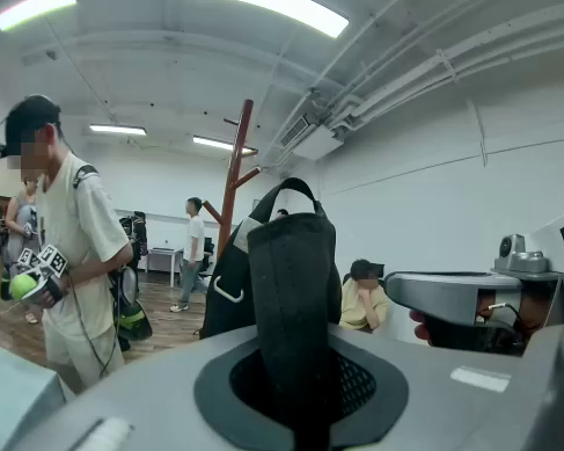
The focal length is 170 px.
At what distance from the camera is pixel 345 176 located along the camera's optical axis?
8.484 ft

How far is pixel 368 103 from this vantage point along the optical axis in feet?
5.12

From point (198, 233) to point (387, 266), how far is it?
2465 mm

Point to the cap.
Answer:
(35, 113)

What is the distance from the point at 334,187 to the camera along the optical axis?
2.82 meters

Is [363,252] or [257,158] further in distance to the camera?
[257,158]

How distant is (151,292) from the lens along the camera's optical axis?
2.68 meters

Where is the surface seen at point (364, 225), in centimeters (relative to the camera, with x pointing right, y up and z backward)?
(107.8, 0.8, -214.8)

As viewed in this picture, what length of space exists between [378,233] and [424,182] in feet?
2.57

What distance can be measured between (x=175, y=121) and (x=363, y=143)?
3.39m

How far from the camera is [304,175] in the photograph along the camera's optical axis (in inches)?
150.53

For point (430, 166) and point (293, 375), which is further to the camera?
point (430, 166)

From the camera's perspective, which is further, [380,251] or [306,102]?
[306,102]

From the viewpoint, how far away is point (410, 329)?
1.28 metres

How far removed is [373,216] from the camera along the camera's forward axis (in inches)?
79.56

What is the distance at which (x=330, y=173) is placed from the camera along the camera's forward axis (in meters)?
2.94

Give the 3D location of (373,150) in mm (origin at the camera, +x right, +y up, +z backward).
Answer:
(1227, 1048, -2111)

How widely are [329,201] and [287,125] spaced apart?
1.45 meters
